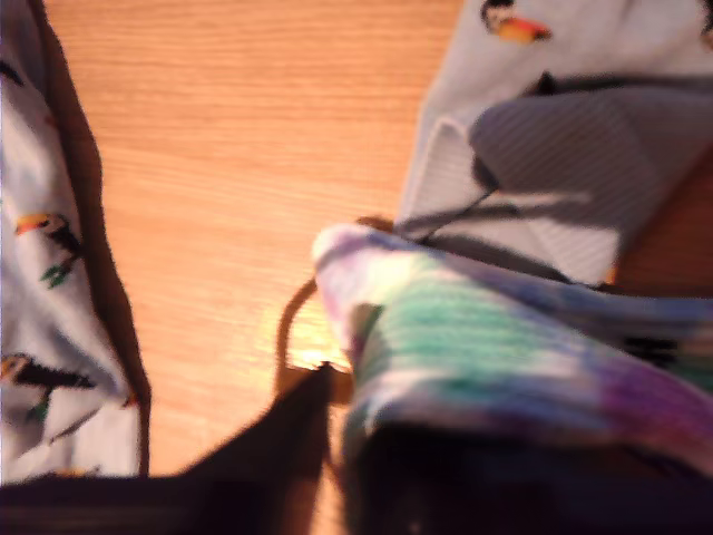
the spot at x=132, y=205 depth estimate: 0.171 metres
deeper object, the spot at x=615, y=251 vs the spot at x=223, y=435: the spot at x=223, y=435
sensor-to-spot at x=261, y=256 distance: 0.162 metres
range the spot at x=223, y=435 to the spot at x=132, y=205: 0.083 metres
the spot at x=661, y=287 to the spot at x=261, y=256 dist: 0.117 metres
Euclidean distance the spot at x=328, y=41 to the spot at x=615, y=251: 0.104 metres
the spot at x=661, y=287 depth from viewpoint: 0.139 metres
